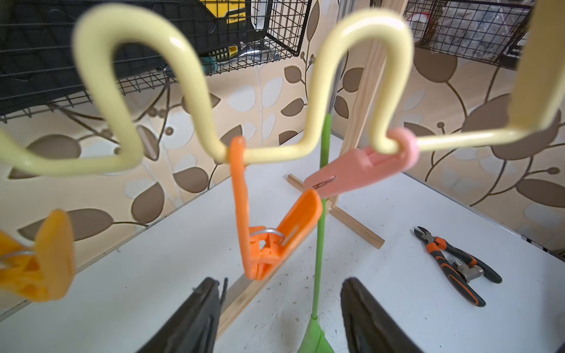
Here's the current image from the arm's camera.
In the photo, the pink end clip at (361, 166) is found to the right of the gripper.
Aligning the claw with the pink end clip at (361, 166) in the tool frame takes 3.3 centimeters to the right and 5.4 centimeters up.
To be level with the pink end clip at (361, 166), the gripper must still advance 1.2 centimeters.
